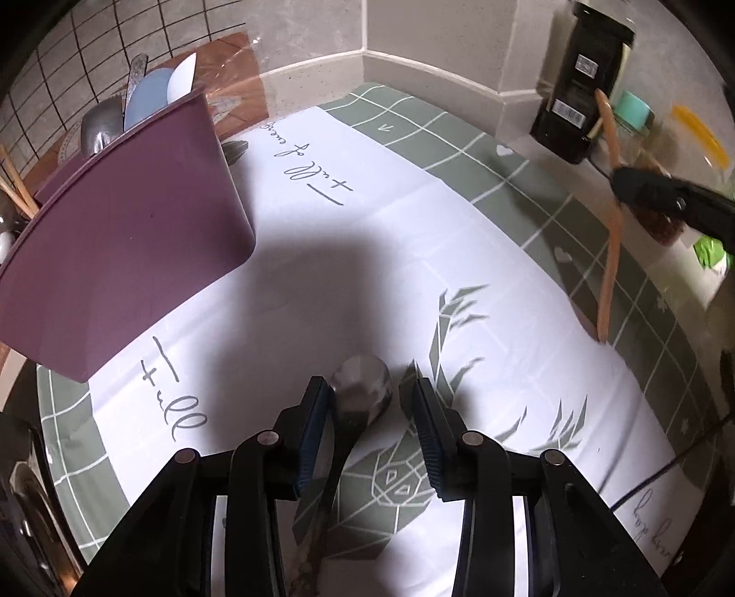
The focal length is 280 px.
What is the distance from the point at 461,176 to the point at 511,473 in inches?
8.02

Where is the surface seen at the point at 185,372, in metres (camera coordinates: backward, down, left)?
(-0.130, 0.034, 0.100)

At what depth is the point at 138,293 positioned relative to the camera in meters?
0.12

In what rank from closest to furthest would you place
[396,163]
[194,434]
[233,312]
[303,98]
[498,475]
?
1. [498,475]
2. [194,434]
3. [233,312]
4. [396,163]
5. [303,98]

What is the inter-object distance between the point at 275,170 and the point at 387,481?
0.23 meters

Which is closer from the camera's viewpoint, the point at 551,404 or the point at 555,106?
the point at 551,404

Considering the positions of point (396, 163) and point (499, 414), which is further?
point (396, 163)

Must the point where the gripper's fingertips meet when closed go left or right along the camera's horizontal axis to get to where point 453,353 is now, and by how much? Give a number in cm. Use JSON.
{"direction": "right", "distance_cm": 4.3}

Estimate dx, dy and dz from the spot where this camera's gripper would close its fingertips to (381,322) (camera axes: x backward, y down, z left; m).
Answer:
(-0.014, -0.029, -0.007)

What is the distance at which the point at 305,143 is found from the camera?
0.22 m

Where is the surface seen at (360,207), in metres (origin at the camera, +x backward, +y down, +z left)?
(-0.180, -0.069, 0.005)

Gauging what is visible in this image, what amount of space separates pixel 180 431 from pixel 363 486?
0.10 metres

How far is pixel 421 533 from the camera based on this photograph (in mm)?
98

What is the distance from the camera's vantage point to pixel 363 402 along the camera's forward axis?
4.80 inches

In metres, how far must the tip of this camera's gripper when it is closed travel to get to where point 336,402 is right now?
0.02

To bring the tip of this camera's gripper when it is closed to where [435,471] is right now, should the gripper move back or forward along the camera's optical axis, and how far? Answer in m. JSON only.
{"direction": "back", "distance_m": 0.053}

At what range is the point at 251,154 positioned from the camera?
0.703 feet

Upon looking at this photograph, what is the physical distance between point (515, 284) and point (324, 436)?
136mm

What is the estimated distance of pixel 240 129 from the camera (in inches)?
9.17

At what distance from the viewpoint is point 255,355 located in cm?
13.6

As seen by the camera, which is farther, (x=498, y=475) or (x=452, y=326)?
(x=452, y=326)

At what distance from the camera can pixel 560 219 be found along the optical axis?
6.82 inches

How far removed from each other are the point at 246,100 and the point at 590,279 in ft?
1.15

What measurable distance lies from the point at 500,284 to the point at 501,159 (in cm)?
12.7

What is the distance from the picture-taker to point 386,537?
0.10 m

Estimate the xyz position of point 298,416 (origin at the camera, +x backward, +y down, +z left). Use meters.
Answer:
(-0.091, 0.036, 0.024)

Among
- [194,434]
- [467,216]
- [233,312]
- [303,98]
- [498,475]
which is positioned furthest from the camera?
[303,98]
